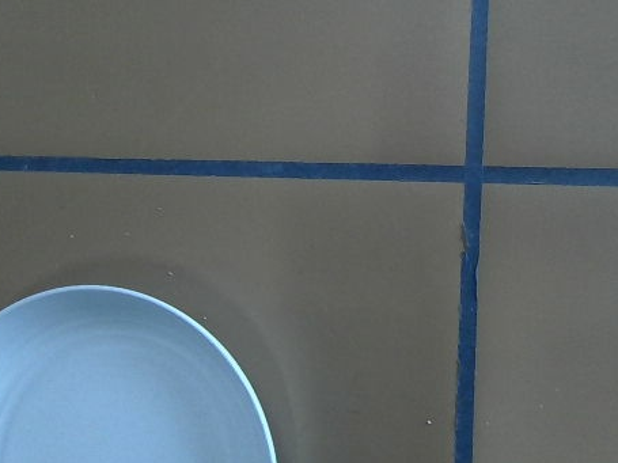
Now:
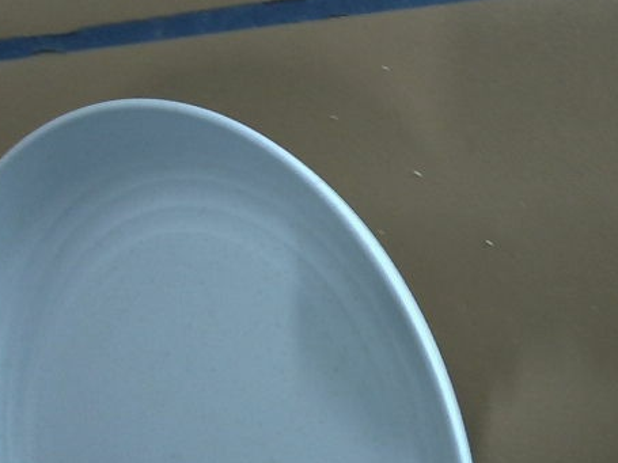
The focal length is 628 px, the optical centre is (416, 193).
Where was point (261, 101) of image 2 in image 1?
[83, 218]
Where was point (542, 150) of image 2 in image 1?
[239, 267]
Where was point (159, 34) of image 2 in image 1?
[25, 168]
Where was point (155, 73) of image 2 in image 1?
[19, 192]
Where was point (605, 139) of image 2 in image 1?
[272, 265]
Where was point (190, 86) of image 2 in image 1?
[41, 203]
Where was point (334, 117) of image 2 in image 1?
[125, 234]
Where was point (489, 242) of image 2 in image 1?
[204, 318]
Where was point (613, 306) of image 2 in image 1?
[266, 360]
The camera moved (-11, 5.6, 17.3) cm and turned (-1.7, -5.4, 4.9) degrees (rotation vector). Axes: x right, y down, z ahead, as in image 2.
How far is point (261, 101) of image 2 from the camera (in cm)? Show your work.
Match in image 1: (83, 218)
Lens distortion: small
Corrected for the turn = (83, 218) rotated by (1.7, 5.4, -4.9) degrees = (158, 223)
Parallax in y = 223 - 101 = 122 px
Pixels from centre = 223 - 193 = 30 px
Depth = (focal length * move down - pixels from centre * move ahead) / parallax = (628 * 5.6 - 30 * 17.3) / 122 = (3516.8 - 519) / 122 = 2997.8 / 122 = 24.6 cm
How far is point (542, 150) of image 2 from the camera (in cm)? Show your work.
Match in image 1: (239, 267)
Lens distortion: small
Corrected for the turn = (239, 267) rotated by (1.7, 5.4, -4.9) degrees = (308, 259)
Parallax in x = 308 - 542 = -234 px
Pixels from centre = 308 - 416 = -108 px
Depth = (focal length * move right - pixels from centre * move ahead) / parallax = (628 * (-11) - (-108) * 17.3) / (-234) = (-6908 - (-1868.4)) / (-234) = -5039.6 / (-234) = 21.5 cm
